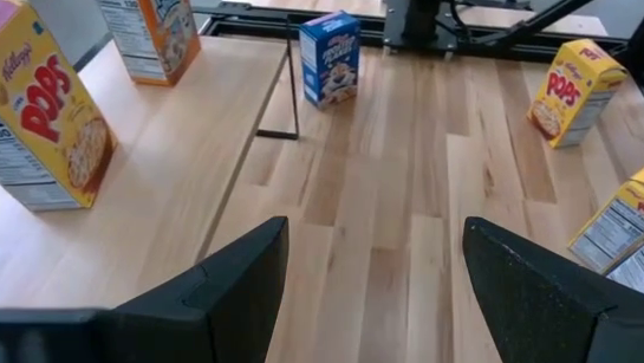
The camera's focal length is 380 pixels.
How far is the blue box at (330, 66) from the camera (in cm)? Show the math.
Actual span ≈ 12.6 cm
Edge pixels: (330, 14), (330, 104)
Apparent span = 104 - 14 = 90 px
Depth = focal length × actual span / apparent span = 380 × 12.6 / 90 = 53.2 cm
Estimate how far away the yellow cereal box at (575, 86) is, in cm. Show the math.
Actual span ≈ 12.8 cm
Edge pixels: (543, 135), (601, 50)
Apparent span = √((601 - 543)² + (135 - 50)²) = 103 px
Depth = focal length × actual span / apparent span = 380 × 12.8 / 103 = 47.2 cm
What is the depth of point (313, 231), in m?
0.438
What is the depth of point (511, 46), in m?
0.655
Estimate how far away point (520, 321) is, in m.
0.078
